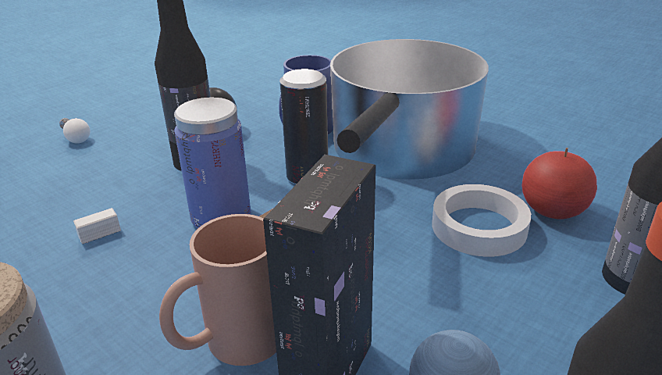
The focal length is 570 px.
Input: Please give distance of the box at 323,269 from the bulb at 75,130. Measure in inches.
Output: 23.0 in
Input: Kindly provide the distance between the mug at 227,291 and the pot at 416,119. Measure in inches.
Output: About 13.3 in.
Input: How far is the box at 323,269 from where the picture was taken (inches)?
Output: 13.4 in.
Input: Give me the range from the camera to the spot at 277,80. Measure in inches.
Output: Estimated at 39.5 in.
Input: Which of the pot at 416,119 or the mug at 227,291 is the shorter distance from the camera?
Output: It's the mug.
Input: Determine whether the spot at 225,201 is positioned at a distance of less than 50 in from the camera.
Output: yes
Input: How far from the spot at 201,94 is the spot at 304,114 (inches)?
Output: That's roughly 5.5 in.
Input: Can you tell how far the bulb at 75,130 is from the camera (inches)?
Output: Close to 31.1 in.
